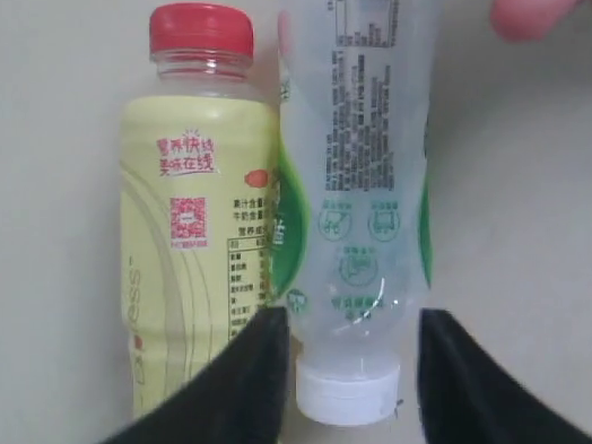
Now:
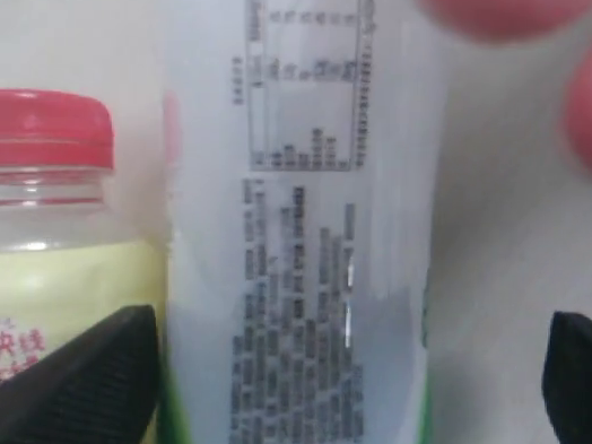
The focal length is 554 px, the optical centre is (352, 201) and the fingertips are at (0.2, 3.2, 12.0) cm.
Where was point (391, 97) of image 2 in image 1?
[410, 8]
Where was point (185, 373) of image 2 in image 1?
[300, 156]
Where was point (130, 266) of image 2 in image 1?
[259, 114]
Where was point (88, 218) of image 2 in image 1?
[239, 85]
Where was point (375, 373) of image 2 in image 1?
[400, 157]
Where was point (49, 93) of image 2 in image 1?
[221, 7]
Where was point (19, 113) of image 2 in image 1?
[205, 17]
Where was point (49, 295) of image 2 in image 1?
[218, 121]
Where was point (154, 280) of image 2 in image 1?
[271, 126]
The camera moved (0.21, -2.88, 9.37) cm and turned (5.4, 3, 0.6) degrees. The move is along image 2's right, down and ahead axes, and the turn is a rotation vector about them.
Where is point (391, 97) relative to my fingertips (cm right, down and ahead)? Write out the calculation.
Same point in image 1: (410, 8)
Lens distortion: small
Corrected for the turn = (410, 8) rotated by (-5.4, -3, -0.6) degrees = (378, 65)
Parallax in y = 65 − 97 = -32 px
Pixels from centre = 65 − 201 = -136 px
Depth = (focal length × move down − pixels from centre × move ahead) ÷ parallax = (554 × (-2.88) − (-136) × 9.37) ÷ (-32) = (-1595.52 − (-1274.32)) ÷ (-32) = -321.2 ÷ (-32) = 10.0 cm
Right of the camera = (x − centre x) × depth ÷ focal length = (391 − 352) × 10.0 ÷ 554 = 0.7 cm
Down from the camera = (y − centre y) × depth ÷ focal length = (97 − 201) × 10.0 ÷ 554 = -1.9 cm
Offset = (right, down, depth) − fingertips = (0.7, -1.9, 10.0) − (0.2, 3.2, 12.0) = (0.5, -5.1, -2.0) cm
Would closing now pinch that exact spot? no
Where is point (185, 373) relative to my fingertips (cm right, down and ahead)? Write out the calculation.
Same point in image 1: (300, 156)
Lens distortion: small
Corrected for the turn = (300, 156) rotated by (-5.4, -3, -0.6) degrees = (271, 209)
Parallax in y = 209 − 373 = -164 px
Pixels from centre = 209 − 201 = 8 px
Depth = (focal length × move down − pixels from centre × move ahead) ÷ parallax = (554 × (-2.88) − 8 × 9.37) ÷ (-164) = (-1595.52 − 74.96) ÷ (-164) = -1670.48 ÷ (-164) = 10.2 cm
Right of the camera = (x − centre x) × depth ÷ focal length = (185 − 352) × 10.2 ÷ 554 = -3.1 cm
Down from the camera = (y − centre y) × depth ÷ focal length = (373 − 201) × 10.2 ÷ 554 = 3.2 cm
Offset = (right, down, depth) − fingertips = (-3.1, 3.2, 10.2) − (0.2, 3.2, 12.0) = (-3.3, 0.0, -1.8) cm
Would closing now pinch that exact spot? maybe
